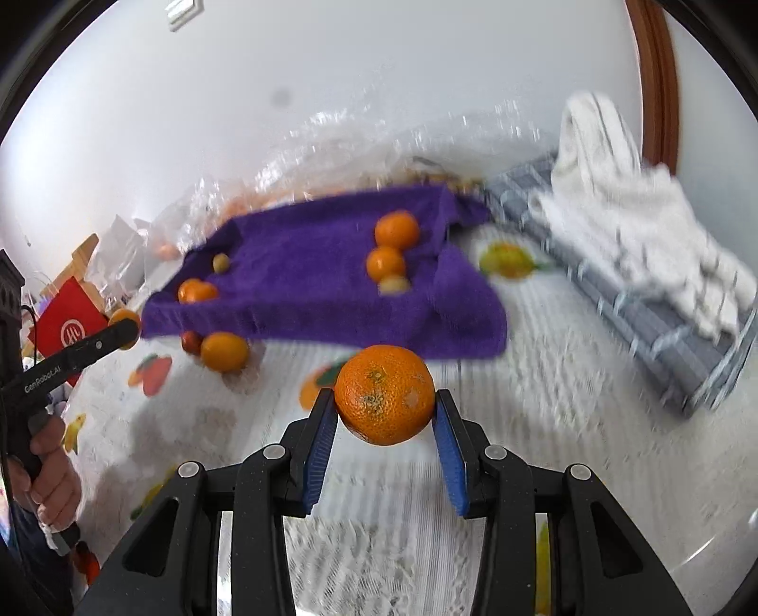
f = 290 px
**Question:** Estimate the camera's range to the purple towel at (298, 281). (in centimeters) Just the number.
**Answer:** 27.9

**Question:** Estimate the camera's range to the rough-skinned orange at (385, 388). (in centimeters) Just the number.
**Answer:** 10.4

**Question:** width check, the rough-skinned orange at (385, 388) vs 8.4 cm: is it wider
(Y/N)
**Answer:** N

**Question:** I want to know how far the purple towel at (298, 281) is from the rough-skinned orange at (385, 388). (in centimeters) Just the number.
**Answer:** 20.5

